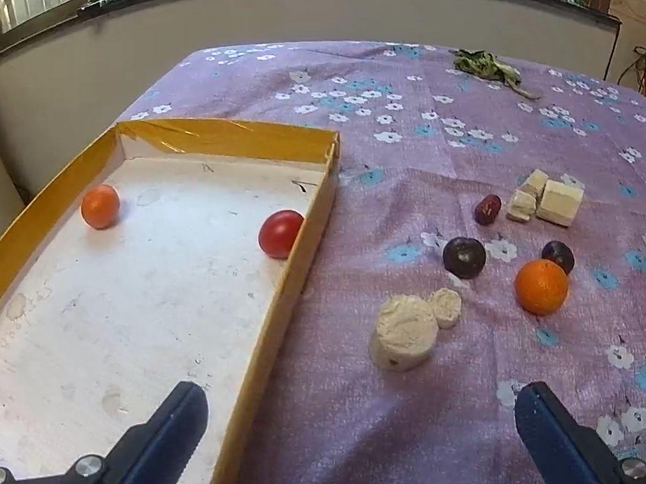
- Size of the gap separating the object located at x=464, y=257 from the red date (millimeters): 38
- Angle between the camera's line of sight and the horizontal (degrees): 45
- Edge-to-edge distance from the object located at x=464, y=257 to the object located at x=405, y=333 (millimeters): 47
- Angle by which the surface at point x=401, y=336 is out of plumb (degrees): 84
